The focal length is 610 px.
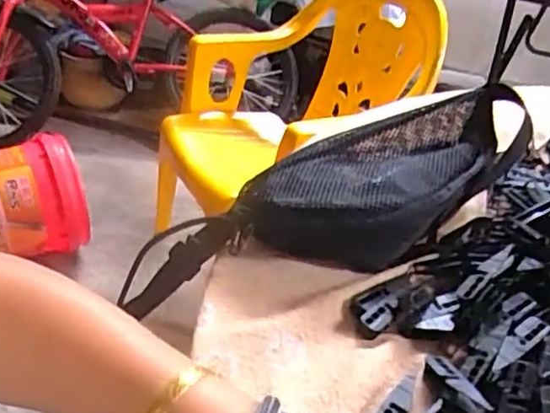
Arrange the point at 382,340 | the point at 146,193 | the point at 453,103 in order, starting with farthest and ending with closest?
the point at 146,193
the point at 453,103
the point at 382,340

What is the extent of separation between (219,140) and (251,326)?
3.653 ft

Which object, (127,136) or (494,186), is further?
(127,136)

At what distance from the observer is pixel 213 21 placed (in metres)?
1.994

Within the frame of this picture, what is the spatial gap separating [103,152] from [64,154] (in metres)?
0.516

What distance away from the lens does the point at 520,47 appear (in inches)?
87.79

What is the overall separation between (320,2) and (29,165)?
79.3 cm

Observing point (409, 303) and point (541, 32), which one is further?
point (541, 32)

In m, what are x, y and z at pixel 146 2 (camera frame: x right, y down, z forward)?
(-0.401, -0.635, 1.908)

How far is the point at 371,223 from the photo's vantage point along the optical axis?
474mm

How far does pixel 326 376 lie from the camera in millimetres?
404

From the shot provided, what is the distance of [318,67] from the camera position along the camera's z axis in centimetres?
225.1

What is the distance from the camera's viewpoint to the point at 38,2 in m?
1.872

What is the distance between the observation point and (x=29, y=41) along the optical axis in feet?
5.920

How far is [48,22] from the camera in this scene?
1902mm

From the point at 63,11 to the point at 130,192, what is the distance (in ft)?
1.918

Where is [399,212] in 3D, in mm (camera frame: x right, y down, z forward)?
(97, 5, 478)

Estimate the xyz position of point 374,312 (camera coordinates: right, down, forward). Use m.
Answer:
(0.072, 0.076, 0.442)

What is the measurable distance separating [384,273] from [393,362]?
0.265 ft

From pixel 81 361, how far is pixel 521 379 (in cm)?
26.3

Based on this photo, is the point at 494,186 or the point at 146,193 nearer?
the point at 494,186

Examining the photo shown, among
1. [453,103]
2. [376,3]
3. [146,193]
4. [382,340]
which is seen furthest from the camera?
[146,193]

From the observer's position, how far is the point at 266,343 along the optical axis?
16.43 inches
